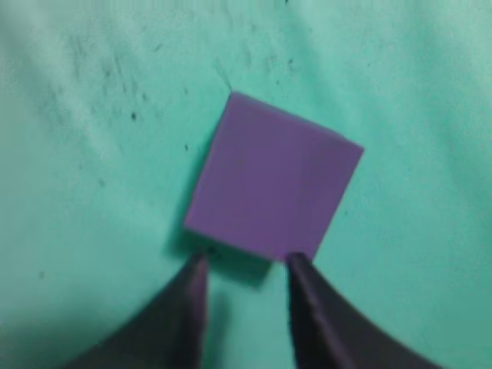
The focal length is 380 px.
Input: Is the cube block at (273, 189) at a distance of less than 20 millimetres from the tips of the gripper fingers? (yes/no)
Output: no
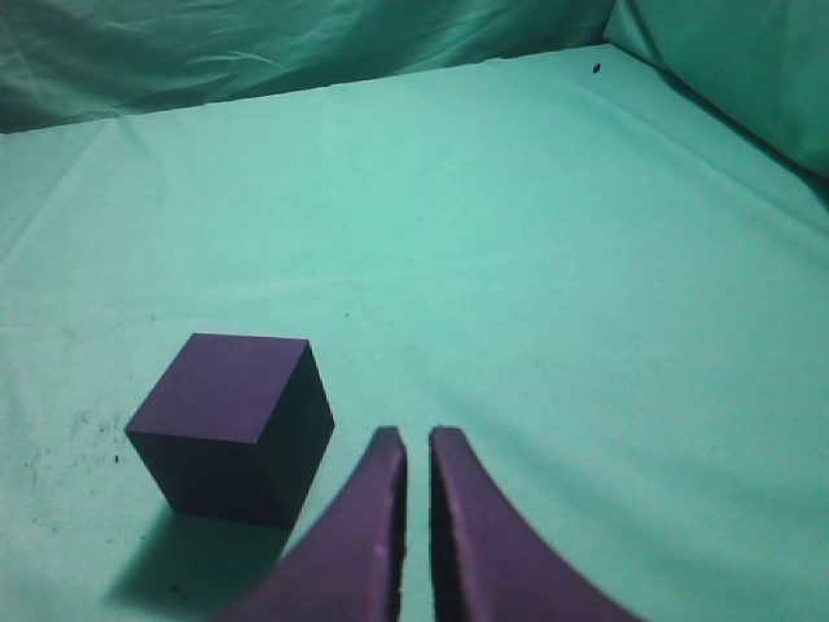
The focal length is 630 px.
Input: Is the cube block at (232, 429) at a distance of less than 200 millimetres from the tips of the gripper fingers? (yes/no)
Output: yes
